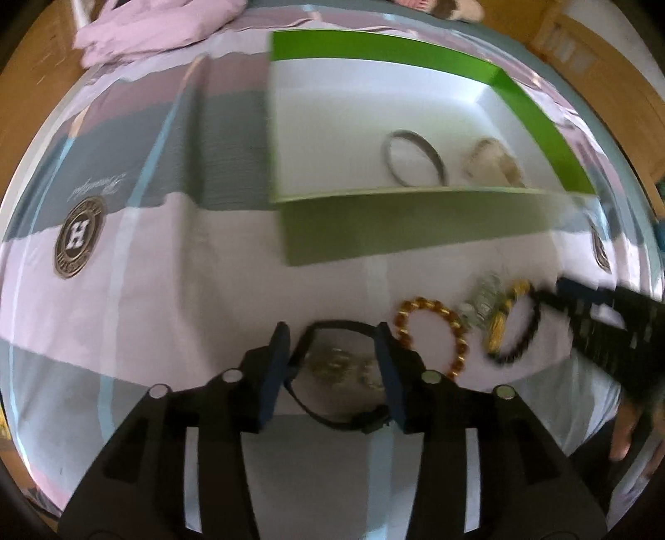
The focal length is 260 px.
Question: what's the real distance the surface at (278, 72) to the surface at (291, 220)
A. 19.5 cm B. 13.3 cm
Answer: A

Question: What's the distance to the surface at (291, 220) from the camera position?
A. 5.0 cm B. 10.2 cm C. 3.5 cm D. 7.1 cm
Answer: B

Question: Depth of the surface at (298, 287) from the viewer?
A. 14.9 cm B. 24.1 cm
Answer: A

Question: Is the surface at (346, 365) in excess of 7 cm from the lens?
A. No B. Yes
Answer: B

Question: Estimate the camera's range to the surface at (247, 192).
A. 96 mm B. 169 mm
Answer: B

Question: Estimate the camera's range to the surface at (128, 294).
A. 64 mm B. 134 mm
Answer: B

